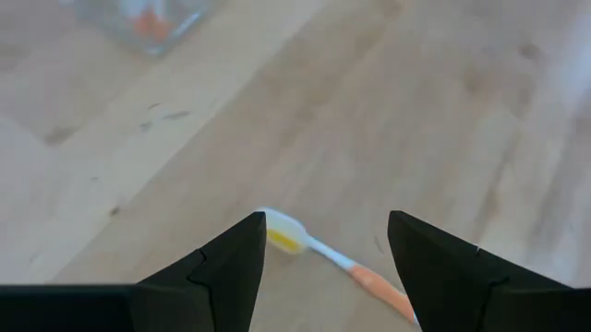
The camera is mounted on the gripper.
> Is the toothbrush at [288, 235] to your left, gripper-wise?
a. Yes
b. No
a
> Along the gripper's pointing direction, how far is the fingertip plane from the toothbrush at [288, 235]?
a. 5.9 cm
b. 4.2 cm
a
